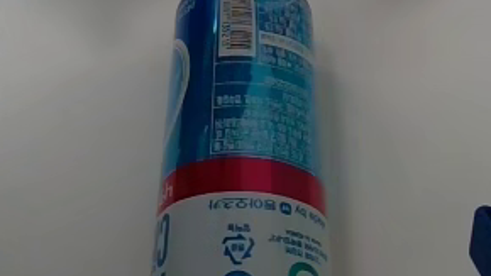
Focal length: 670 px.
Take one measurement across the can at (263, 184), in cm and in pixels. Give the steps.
Physical size ≈ 4.8 cm
Edge pixels: (161, 184), (322, 184)
Size in pixels = 322 − 161 = 161 px
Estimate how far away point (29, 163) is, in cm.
25.6
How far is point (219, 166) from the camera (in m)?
0.192
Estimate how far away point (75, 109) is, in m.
0.270
